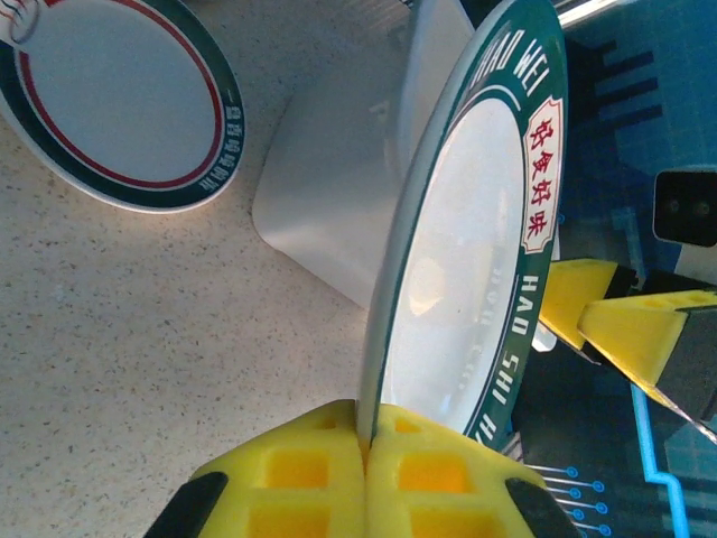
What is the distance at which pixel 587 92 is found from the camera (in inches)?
28.53

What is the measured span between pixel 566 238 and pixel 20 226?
0.754 metres

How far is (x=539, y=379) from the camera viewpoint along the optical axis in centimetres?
79.9

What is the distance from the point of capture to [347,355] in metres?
0.471

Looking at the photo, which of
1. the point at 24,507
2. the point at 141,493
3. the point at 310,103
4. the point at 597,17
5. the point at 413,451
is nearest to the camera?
the point at 413,451

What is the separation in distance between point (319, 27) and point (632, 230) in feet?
1.852

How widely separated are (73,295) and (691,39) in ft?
2.746

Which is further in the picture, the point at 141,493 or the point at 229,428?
the point at 229,428

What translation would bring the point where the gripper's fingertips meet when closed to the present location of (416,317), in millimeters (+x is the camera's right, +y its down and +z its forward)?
(20, -16, 69)

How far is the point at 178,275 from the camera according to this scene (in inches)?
13.08

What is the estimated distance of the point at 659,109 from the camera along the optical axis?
2.172ft

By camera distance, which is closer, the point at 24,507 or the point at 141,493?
the point at 24,507

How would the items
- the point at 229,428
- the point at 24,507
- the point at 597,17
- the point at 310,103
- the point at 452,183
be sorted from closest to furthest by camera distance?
the point at 452,183, the point at 24,507, the point at 229,428, the point at 310,103, the point at 597,17

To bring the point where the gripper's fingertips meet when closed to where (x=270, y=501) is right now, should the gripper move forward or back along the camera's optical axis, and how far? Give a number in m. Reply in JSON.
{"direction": "back", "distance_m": 0.036}

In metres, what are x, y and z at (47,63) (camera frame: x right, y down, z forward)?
(-0.199, -0.131, 0.276)

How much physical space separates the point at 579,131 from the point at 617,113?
60mm

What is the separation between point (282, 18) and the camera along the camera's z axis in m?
0.461

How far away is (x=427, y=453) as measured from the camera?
70 millimetres

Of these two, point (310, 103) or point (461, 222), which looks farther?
point (310, 103)

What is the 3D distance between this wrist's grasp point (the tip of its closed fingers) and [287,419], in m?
0.326

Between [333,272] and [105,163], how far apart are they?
0.686 ft

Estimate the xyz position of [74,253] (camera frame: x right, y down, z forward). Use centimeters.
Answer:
(-18.3, -0.9, 27.8)

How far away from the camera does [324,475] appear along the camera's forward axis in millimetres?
68

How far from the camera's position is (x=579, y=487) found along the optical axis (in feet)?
2.501

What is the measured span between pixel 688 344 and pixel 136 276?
32.4 centimetres

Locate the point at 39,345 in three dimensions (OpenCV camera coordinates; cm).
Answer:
(-18.9, 4.6, 25.6)

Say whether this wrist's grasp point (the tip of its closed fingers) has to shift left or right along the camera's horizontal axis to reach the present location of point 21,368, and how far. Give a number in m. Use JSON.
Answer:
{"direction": "left", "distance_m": 0.195}
